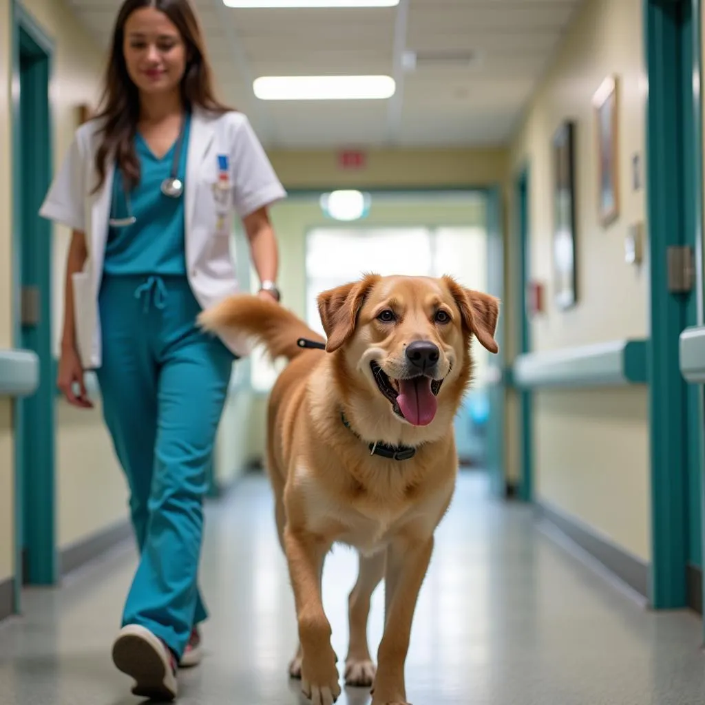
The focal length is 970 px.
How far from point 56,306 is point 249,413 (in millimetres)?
6991

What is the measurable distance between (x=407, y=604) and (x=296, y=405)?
20.8 inches

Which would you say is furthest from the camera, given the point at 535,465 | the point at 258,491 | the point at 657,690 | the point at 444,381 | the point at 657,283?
the point at 258,491

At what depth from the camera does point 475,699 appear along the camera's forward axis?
7.49 ft

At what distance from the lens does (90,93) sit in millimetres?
4961

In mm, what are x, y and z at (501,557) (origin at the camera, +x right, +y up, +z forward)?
(705, -968, 4598)

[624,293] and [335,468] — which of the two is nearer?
[335,468]

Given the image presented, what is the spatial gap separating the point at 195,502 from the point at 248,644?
2.37 feet

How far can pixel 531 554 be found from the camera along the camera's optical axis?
15.4 feet

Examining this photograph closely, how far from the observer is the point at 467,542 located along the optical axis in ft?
16.6

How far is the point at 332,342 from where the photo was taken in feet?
6.63

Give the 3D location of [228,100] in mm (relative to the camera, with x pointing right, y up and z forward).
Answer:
(-831, 1692, 6539)

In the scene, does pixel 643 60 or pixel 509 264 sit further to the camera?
pixel 509 264

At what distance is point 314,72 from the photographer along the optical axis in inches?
232

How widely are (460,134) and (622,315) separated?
3829 mm

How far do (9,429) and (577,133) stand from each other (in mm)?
3182

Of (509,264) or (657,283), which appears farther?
(509,264)

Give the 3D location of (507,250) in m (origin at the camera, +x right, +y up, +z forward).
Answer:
(1.24, 0.82, 7.82)

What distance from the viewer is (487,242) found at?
793 centimetres

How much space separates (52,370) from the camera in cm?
401

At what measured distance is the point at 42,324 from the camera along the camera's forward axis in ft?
13.1

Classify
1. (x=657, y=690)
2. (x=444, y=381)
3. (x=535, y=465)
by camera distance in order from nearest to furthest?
(x=444, y=381)
(x=657, y=690)
(x=535, y=465)

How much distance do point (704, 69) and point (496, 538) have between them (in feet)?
10.0
